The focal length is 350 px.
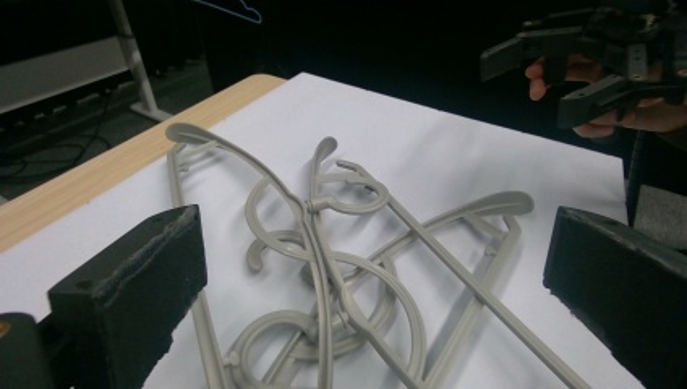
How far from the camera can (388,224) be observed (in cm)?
35.2

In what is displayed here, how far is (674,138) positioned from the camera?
1.024 feet

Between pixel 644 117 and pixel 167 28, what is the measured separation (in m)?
2.44

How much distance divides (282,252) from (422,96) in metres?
0.72

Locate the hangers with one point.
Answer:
[324,268]

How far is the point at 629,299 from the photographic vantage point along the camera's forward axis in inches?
2.72

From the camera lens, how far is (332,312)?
268 mm

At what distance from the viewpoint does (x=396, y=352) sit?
0.832 ft

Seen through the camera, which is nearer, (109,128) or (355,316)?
(355,316)

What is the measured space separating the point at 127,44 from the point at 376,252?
1736 millimetres

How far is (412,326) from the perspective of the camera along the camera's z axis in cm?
25.2

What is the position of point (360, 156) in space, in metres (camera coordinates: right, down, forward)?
(0.023, -0.047, 0.441)

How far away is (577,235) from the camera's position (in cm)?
8.0

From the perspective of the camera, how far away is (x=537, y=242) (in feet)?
1.13

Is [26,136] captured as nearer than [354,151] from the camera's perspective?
No

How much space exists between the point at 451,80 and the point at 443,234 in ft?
1.94

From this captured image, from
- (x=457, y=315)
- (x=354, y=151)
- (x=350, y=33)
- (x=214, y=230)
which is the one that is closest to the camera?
(x=457, y=315)

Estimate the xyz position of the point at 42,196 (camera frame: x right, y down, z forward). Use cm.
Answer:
(-33.8, 0.4, 39.3)
